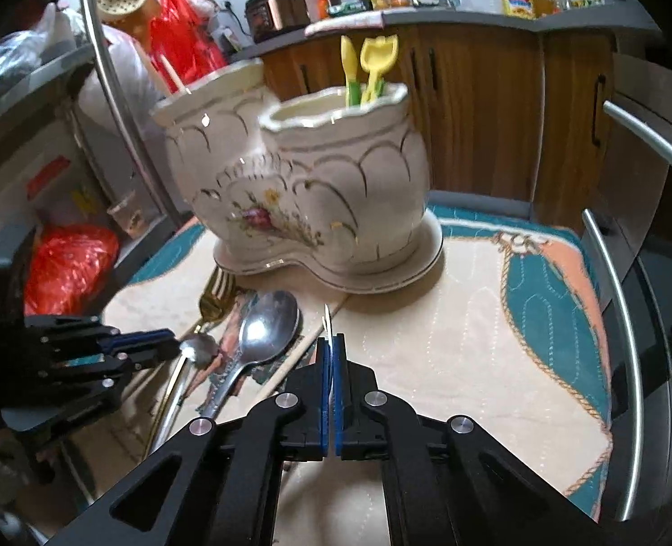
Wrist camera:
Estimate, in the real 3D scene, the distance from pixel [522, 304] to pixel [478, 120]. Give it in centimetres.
They're about 88.2 cm apart.
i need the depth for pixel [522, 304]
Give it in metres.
It's about 0.145 m away.
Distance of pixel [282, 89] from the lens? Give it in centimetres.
I'd say 91.0 cm.
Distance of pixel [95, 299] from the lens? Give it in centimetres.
35.7 cm or so.
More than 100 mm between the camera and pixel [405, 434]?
No.
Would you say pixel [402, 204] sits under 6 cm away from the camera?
No.
